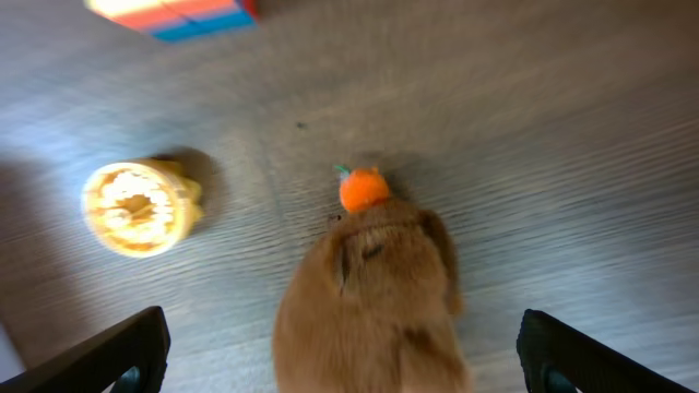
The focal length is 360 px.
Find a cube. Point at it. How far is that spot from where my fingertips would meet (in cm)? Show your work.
Where the fingertips would meet: at (345, 325), depth: about 9.5 cm
Cube: at (173, 20), depth: about 15.7 cm
Forward = object depth - fingertip depth = 15.7 - 9.5 = 6.2 cm
Right of the fingertips: about -7.7 cm
Down from the fingertips: about -11.3 cm
Distance = sqrt(forward^2 + right^2 + down^2) = sqrt(6.2^2 + (-7.7)^2 + (-11.3)^2) = 15.0 cm
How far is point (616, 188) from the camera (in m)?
0.190
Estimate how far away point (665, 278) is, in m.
0.199
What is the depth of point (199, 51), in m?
0.186
